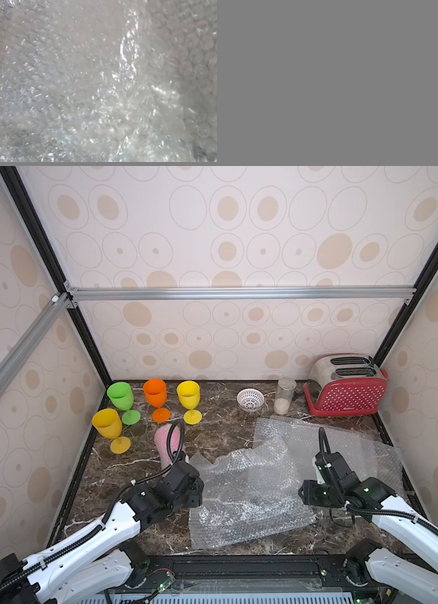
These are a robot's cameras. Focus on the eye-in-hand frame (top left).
**Question:** Depth to the spot at (13, 87), please.
**Answer:** 9.0 inches

**Question:** How far from the camera would you say the spot at (59, 159) is?
**Answer:** 8.4 inches

**Question:** What's the camera's distance to the spot at (52, 108)?
**Answer:** 8.2 inches

**Question:** From where this photo was taken, how far away is the spot at (94, 154)?
**Answer:** 7.7 inches

**Question:** Which one is farther, camera-wise: the spot at (31, 117) or the spot at (65, 36)?
**Answer:** the spot at (31, 117)

